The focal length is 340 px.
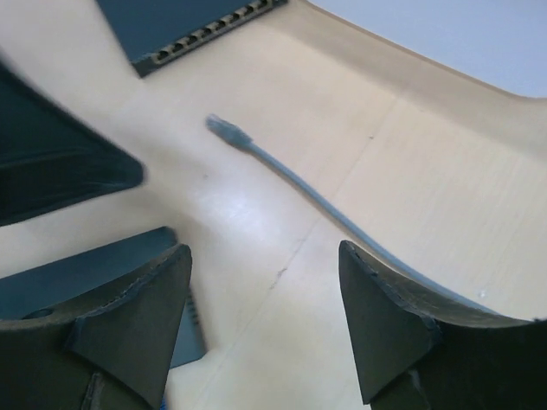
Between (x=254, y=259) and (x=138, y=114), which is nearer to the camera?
(x=254, y=259)

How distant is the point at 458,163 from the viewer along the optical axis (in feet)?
0.946

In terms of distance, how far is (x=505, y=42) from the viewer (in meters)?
0.305

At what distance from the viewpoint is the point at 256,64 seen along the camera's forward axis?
1.031ft

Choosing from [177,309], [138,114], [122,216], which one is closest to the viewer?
[177,309]

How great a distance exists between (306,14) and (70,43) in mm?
227

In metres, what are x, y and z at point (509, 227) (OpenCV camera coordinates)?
(0.193, 0.019, 0.275)

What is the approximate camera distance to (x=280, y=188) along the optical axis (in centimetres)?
28.6

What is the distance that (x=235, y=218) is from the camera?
28.1 cm

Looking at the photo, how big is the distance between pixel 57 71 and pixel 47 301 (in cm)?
21.0

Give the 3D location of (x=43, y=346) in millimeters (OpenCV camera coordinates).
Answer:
(-38, 23, 56)

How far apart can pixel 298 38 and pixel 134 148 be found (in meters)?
0.181

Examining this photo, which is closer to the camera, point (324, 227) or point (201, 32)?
point (324, 227)

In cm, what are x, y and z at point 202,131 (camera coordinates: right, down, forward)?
(-6.2, -6.5, 30.0)

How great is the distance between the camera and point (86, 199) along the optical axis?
0.172 meters

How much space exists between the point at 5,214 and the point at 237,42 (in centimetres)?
24.7

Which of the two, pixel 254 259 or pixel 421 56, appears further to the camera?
pixel 421 56

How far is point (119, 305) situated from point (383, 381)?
0.071 m

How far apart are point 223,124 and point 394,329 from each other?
0.803 feet

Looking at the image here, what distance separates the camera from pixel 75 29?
0.328m

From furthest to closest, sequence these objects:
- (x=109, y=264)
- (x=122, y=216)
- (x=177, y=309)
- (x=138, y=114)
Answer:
(x=138, y=114) > (x=122, y=216) > (x=109, y=264) > (x=177, y=309)

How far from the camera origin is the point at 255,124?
0.985ft

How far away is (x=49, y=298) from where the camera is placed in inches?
9.75
